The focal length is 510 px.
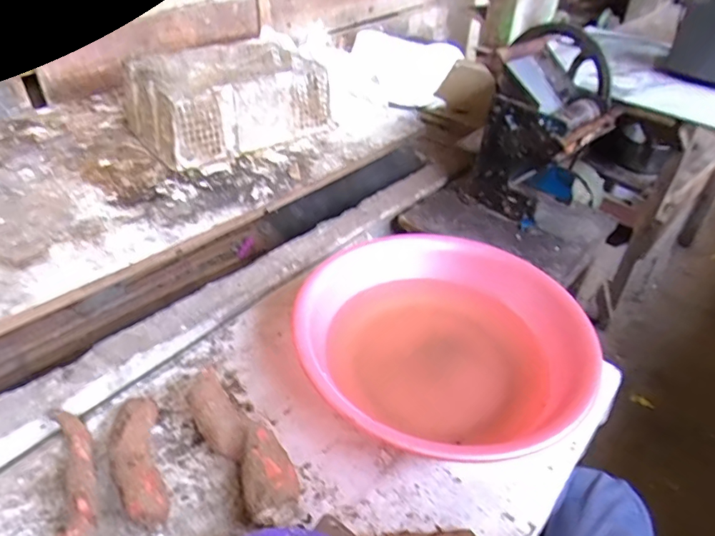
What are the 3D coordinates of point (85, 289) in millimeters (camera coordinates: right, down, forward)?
(-455, 35, 845)

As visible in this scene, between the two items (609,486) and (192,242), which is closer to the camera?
(609,486)

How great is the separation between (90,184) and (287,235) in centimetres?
90.4

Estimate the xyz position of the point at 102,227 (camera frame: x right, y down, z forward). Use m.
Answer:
(-0.489, -0.078, 0.970)

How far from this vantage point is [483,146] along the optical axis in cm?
105.2

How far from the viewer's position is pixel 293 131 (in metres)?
1.304

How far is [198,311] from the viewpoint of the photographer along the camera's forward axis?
0.851m

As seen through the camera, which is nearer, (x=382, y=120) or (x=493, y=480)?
(x=493, y=480)

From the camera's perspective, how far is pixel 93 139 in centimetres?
125.0

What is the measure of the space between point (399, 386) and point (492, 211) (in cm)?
53.1

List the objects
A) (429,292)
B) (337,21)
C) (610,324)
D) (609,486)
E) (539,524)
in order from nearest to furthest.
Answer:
(539,524)
(609,486)
(429,292)
(610,324)
(337,21)

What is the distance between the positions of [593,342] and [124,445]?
0.630 meters

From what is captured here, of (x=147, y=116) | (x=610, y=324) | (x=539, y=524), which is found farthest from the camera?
(x=610, y=324)

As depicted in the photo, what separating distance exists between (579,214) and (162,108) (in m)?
0.953

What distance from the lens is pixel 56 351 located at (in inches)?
59.02

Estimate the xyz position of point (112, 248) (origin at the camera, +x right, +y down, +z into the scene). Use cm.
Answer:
(-44.5, -3.6, 91.7)

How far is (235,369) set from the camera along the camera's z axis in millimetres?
772

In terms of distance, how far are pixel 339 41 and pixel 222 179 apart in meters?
1.196

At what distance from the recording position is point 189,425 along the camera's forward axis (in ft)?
2.278

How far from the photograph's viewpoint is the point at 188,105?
109.0 cm

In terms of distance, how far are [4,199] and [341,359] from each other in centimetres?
80.0

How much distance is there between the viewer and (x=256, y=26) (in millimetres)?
1818

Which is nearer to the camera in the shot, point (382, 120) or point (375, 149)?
point (375, 149)
